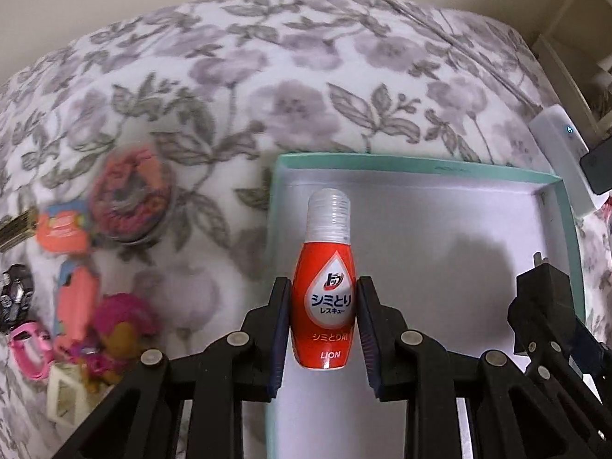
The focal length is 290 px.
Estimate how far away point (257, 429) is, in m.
0.137
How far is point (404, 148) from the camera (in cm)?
20.8
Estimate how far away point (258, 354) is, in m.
0.076
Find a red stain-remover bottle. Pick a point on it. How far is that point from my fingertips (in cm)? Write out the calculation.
Where the fingertips would meet: pixel (320, 286), depth: about 13.1 cm
Red stain-remover bottle: pixel (322, 307), depth: about 10.6 cm
Ahead = object depth - fingertip depth = 10.6 - 13.1 = -2.5 cm
Right of the fingertips: about 0.1 cm
Down from the fingertips: about 0.2 cm
Distance = sqrt(ahead^2 + right^2 + down^2) = sqrt((-2.5)^2 + 0.1^2 + 0.2^2) = 2.5 cm
